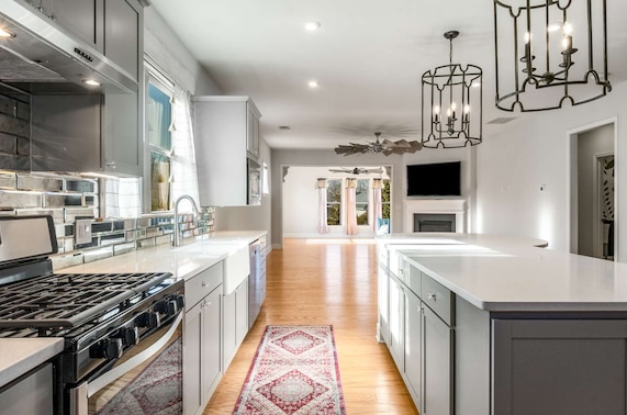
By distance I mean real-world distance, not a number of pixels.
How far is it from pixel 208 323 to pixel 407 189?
8.00 m

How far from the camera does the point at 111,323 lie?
1.10 meters

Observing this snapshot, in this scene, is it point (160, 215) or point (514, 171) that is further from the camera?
point (514, 171)

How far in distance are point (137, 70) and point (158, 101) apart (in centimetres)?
96

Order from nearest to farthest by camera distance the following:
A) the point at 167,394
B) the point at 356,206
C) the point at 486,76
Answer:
the point at 167,394, the point at 486,76, the point at 356,206

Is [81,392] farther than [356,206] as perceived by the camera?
No

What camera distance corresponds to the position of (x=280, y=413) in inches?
87.4

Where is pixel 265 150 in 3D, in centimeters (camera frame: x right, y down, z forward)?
(-107, -126, 866)

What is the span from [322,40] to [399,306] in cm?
227

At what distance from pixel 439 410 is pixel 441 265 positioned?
0.65 metres

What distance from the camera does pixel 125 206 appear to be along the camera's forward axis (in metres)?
2.31

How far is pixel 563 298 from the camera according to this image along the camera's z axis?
126cm

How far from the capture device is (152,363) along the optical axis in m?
1.35

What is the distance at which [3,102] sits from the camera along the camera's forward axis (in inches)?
61.2

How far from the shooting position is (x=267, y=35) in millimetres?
3226

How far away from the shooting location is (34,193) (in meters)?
1.67

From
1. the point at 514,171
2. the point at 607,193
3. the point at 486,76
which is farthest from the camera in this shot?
the point at 514,171

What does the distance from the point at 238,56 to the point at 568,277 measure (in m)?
3.23

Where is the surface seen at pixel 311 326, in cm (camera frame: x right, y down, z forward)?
(-2, 113, 370)

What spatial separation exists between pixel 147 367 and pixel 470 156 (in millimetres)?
8779

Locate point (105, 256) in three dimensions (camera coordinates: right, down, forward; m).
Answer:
(-1.13, 0.27, 2.16)

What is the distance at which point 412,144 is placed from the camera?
5.73m
